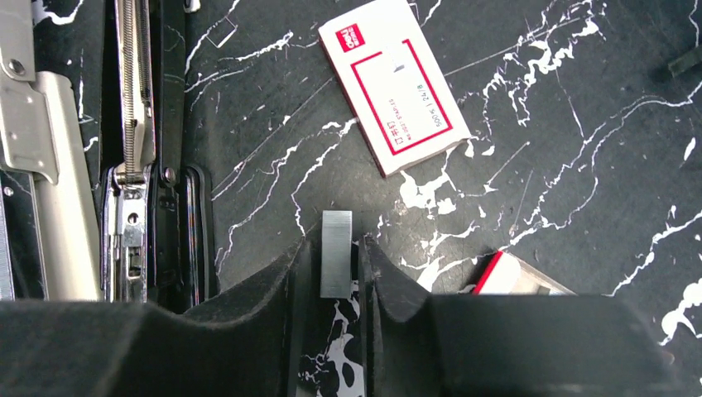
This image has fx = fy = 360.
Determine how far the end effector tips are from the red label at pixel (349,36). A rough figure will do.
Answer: ~3 in
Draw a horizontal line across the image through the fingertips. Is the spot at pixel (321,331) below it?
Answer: yes
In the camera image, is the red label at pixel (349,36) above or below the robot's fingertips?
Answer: above
